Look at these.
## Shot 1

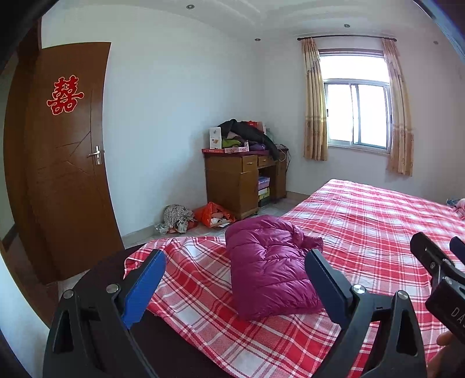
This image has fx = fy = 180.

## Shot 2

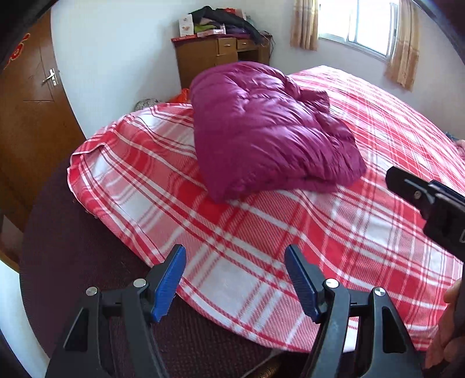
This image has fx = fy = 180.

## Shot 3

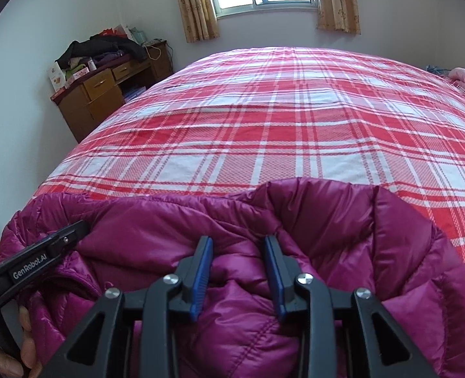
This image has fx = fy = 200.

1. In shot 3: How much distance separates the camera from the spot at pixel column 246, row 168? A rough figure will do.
about 19 centimeters
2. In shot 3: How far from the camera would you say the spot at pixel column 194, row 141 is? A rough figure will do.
about 24 centimeters
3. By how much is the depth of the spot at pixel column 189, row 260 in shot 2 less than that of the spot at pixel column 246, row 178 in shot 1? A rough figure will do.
185 centimeters
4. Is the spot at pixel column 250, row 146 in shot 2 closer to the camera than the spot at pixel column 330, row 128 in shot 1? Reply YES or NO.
YES
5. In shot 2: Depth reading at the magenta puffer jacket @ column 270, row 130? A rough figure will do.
about 17 centimeters
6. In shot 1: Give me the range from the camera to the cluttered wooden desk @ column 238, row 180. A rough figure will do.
about 199 centimeters
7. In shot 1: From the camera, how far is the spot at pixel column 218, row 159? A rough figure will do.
about 210 centimeters
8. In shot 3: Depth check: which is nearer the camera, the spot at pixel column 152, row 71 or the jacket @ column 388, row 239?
the jacket @ column 388, row 239
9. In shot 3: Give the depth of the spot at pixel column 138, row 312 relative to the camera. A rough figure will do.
about 6 centimeters
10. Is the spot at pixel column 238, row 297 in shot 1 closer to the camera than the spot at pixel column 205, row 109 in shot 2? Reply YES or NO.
NO
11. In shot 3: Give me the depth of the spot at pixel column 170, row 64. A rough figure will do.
about 189 centimeters
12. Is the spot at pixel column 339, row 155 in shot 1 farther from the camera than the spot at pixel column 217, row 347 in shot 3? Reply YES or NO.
YES
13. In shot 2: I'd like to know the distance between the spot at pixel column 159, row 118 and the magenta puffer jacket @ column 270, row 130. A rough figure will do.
about 31 centimeters
